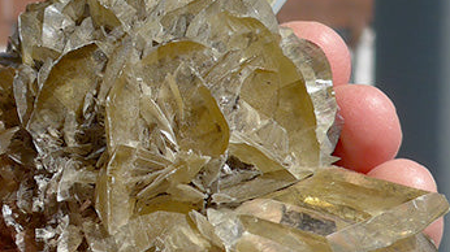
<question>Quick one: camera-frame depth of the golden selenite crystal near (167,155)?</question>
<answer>22 centimeters</answer>
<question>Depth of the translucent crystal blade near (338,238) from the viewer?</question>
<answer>22 centimeters</answer>
